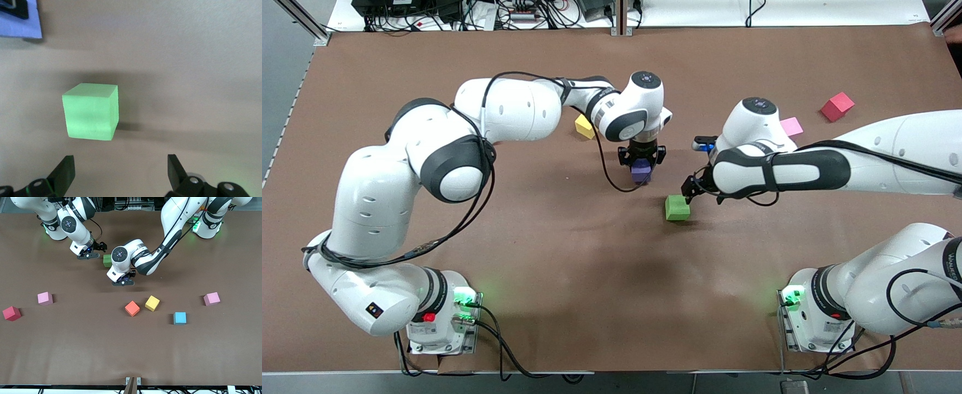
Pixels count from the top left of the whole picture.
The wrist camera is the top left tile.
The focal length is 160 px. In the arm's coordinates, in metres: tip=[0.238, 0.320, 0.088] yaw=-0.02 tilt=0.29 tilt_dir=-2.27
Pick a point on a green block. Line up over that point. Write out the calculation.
Green block: pixel (91, 111)
Spot straight below the gripper: (135, 117)
Gap right in the image ≈ -0.043 m
Gap up in the image ≈ 0.035 m
Image right, in the arm's axes = (cos(yaw), sin(yaw)) = (cos(-0.02), sin(-0.02)) = (1.000, -0.020)
Image up, in the arm's axes = (-sin(yaw), cos(yaw)) = (0.020, 1.000)
Move = gap right × image right + gap up × image up = -0.043 × (1.000, -0.020) + 0.035 × (0.020, 1.000) = (-0.042, 0.036) m
Target = tip + move = (0.238, 0.320) + (-0.042, 0.036) = (0.196, 0.356) m
Length of the move = √((-0.042)² + 0.036²) = 0.055 m
Already lined up (within 0.02 m)? 0.055 ≥ 0.02, so no
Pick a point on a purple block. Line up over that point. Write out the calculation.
Purple block: pixel (18, 24)
Spot straight below the gripper: (135, 117)
Gap right in the image ≈ -0.131 m
Gap up in the image ≈ 0.132 m
Image right, in the arm's axes = (cos(yaw), sin(yaw)) = (cos(-0.02), sin(-0.02)) = (1.000, -0.020)
Image up, in the arm's axes = (-sin(yaw), cos(yaw)) = (0.020, 1.000)
Move = gap right × image right + gap up × image up = -0.131 × (1.000, -0.020) + 0.132 × (0.020, 1.000) = (-0.128, 0.135) m
Target = tip + move = (0.238, 0.320) + (-0.128, 0.135) = (0.110, 0.455) m
Length of the move = √((-0.128)² + 0.135²) = 0.186 m
Already lined up (within 0.02 m)? 0.186 ≥ 0.02, so no
